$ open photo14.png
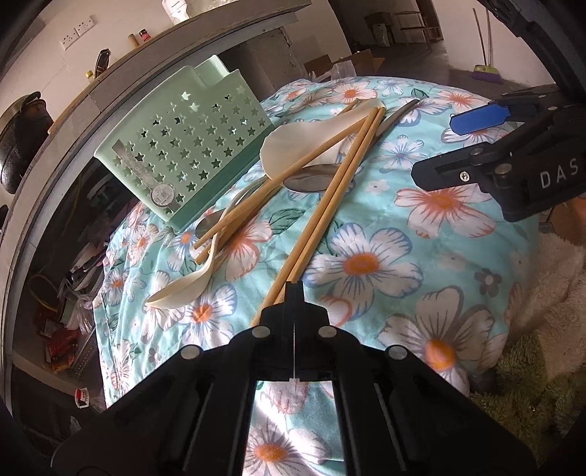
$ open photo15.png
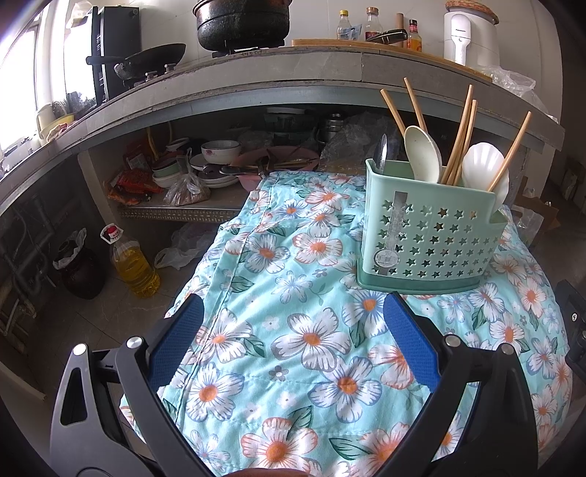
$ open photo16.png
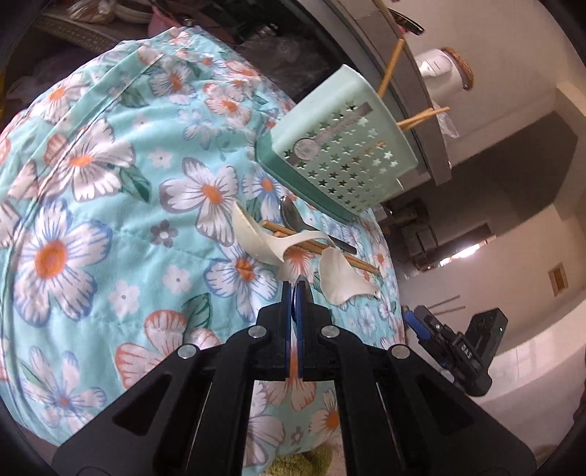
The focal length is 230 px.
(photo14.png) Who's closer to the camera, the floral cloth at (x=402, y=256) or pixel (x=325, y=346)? Looks like pixel (x=325, y=346).
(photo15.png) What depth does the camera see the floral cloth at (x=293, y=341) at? Estimated at 20.9 cm.
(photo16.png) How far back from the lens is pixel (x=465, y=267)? 196.1 cm.
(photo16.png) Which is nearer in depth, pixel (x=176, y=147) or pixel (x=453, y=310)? Pixel (x=176, y=147) is closer to the camera.
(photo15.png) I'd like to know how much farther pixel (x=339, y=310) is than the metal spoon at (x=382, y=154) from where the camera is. Something like 4.3 cm.
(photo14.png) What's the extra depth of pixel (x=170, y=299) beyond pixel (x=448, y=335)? Just about 6.7 cm.
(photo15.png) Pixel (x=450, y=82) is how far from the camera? Estimated at 26.4 cm.
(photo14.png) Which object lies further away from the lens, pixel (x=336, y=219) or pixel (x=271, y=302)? pixel (x=336, y=219)
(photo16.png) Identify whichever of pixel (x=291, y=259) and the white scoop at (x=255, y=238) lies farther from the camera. Pixel (x=291, y=259) is further.
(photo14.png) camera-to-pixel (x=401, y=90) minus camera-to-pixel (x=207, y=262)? Roughly 4.4 cm.
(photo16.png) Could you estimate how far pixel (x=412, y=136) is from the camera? Around 52.4 cm.
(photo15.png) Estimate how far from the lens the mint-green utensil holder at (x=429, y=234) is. Close to 19.5 cm.
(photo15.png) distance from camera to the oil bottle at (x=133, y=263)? The oil bottle at (x=133, y=263) sits about 74.2 cm away.
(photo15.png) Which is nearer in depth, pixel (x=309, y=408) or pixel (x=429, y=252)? Pixel (x=309, y=408) is nearer.
